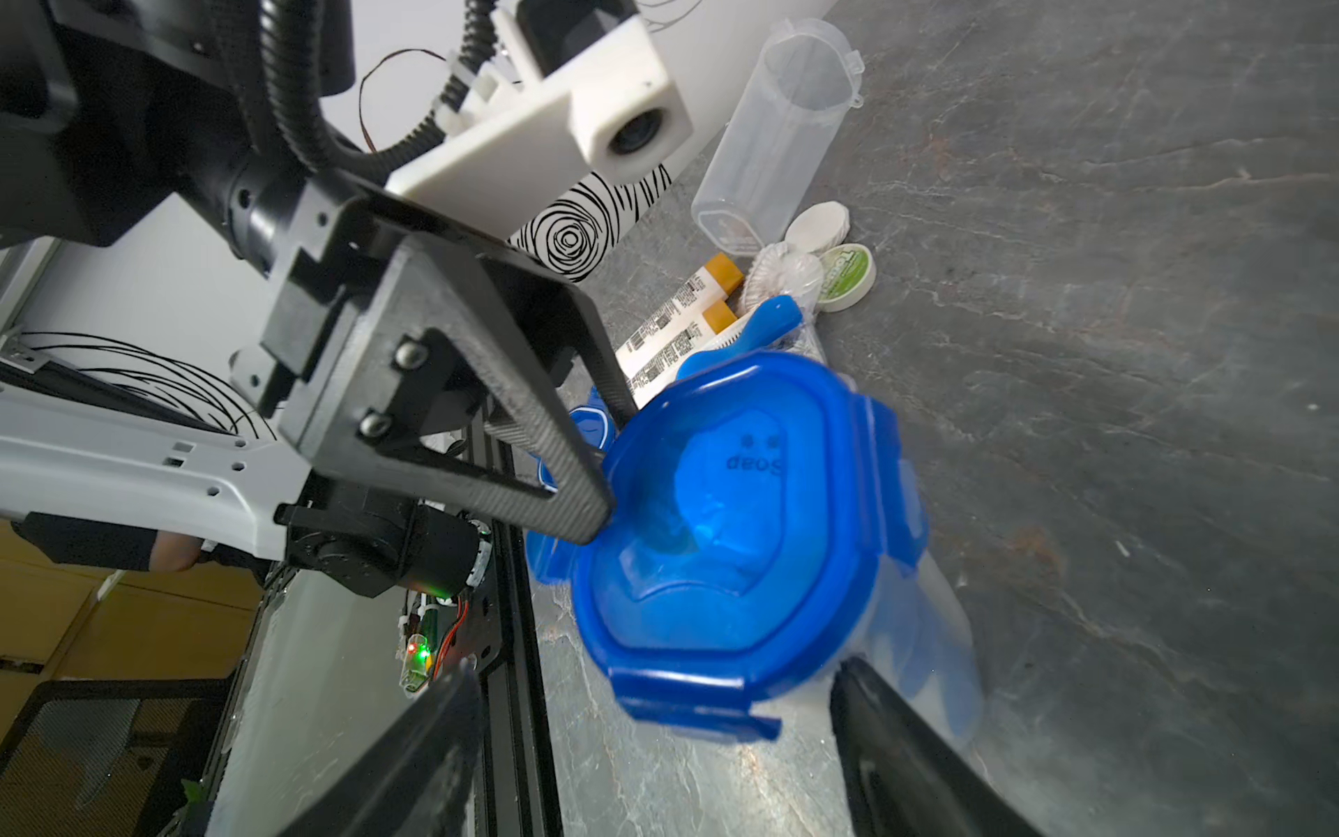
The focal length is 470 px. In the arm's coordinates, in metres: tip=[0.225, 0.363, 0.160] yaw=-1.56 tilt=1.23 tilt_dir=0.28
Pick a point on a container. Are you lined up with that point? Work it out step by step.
Container: at (731, 521)
Where the gripper would land if it went straight down: (664, 685)
Offset right in the picture ~ 0.018 m
Offset up in the picture ~ 0.030 m
Picture right, in the arm's axes = (cos(yaw), sin(yaw)) = (cos(-1.56), sin(-1.56)) = (0.011, -1.000)
Picture up, in the arm's axes = (-sin(yaw), cos(yaw)) = (1.000, 0.011)
Move = offset right * picture right + offset up * picture up = 0.018 * (0.011, -1.000) + 0.030 * (1.000, 0.011) = (0.030, -0.018) m
Target = tip + move = (0.225, 0.363) + (0.030, -0.018) = (0.255, 0.345) m
Length of the move = sqrt(0.030**2 + (-0.018)**2) = 0.035 m
Lined up (within 0.02 m)? 0.035 >= 0.02, so no
